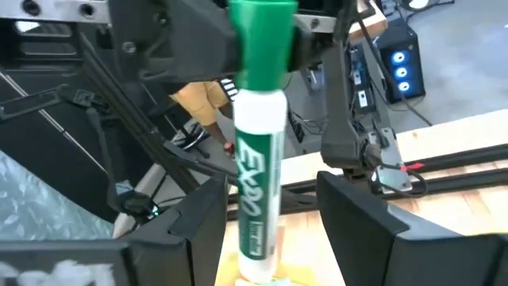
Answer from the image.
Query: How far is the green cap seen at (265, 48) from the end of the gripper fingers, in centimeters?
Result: It's 6.0 centimeters.
